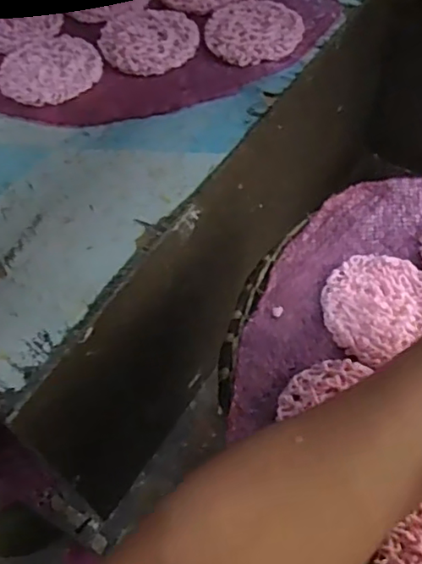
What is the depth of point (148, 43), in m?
0.483
